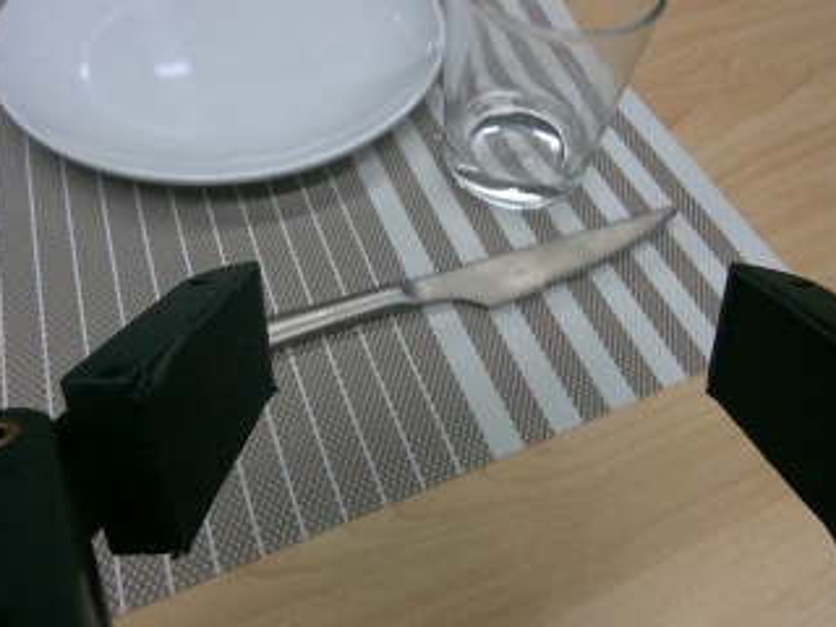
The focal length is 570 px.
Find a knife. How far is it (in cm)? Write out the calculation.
Pixel: (492, 280)
Edge pixels: (468, 264), (479, 305)
Size in the image = √((479 - 468)² + (305 - 264)²) = 42 px
Real size ≈ 1.7 cm
Distance from the camera = focal length · real size / size in the image = 570 · 1.7 / 42 = 23.1 cm
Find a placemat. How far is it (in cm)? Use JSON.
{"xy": [434, 387], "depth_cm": 19.8}
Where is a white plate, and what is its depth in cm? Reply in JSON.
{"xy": [173, 90], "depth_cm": 26.3}
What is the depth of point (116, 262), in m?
0.214
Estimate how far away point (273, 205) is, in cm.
23.5
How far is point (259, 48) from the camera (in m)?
0.283
